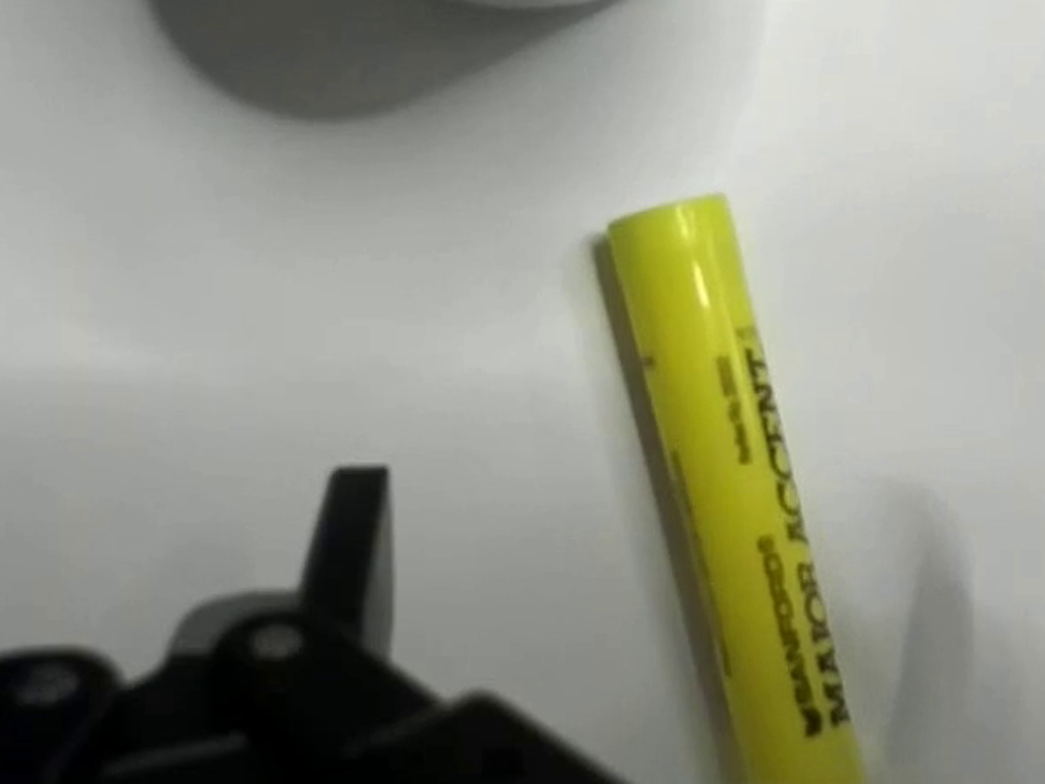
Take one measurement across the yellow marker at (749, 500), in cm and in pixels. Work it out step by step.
True size ≈ 1.7 cm
Endpoints: (682, 517), (796, 489)
Size in the image = √((796 − 682)² + (517 − 489)²) = 117 px
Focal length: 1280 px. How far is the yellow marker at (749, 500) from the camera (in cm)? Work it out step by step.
Distance from the camera = focal length × true size / size in the image = 1280 × 1.7 / 117 = 18.6 cm
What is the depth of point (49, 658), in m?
0.11
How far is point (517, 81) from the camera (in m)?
0.20
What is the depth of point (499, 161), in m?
0.20
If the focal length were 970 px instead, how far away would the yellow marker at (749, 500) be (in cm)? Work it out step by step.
Distance from the camera = focal length × true size / size in the image = 970 × 1.7 / 117 = 14.1 cm
